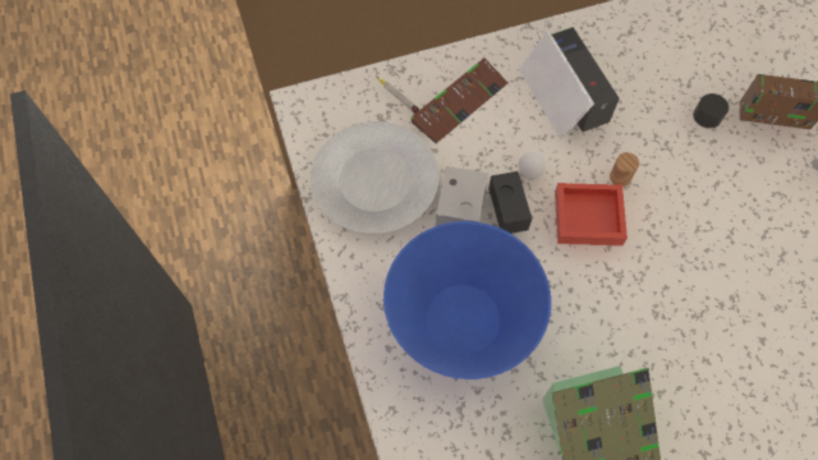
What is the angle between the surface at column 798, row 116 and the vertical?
Around 0 deg.

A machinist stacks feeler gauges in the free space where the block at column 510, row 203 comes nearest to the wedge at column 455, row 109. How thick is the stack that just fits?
Around 10.3 centimetres.

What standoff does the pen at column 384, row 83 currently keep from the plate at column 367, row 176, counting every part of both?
Around 3.5 centimetres.

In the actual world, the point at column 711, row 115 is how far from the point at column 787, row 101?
Around 10.1 centimetres.

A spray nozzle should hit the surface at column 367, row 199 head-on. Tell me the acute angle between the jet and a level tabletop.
Around 90 deg.

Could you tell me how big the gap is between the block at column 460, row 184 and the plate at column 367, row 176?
Around 0.8 centimetres.

